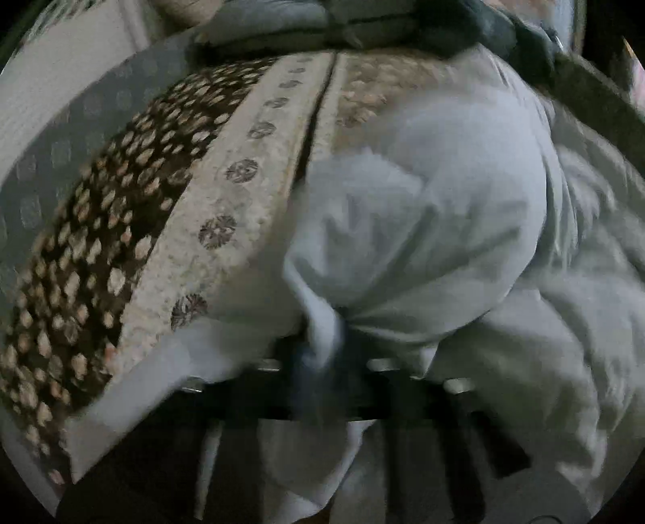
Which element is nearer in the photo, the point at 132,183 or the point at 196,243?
the point at 196,243

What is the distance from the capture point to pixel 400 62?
0.48 m

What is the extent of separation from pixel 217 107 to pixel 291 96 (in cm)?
17.2

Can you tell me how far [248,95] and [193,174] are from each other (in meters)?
0.27

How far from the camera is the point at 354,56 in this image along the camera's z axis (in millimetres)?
538

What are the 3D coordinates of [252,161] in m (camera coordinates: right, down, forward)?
(-0.091, -0.129, 0.303)

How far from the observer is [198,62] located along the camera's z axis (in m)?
0.69

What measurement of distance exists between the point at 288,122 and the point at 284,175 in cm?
13.4

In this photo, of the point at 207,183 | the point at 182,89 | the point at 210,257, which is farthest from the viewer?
the point at 182,89

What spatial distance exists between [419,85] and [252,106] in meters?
0.34

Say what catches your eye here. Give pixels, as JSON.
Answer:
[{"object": "jacket", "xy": [435, 210]}, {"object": "white panel", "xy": [60, 80]}, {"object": "brown flowered strip", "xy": [92, 249]}]

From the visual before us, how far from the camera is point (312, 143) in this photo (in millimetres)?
306

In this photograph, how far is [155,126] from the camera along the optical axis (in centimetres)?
44.4

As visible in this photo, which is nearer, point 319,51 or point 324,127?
point 324,127

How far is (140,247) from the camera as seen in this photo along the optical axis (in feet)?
0.82

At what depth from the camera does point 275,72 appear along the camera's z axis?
0.51 m

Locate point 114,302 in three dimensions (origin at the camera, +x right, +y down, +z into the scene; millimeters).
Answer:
(-241, 51, 211)

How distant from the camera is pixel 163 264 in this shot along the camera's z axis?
0.23 m
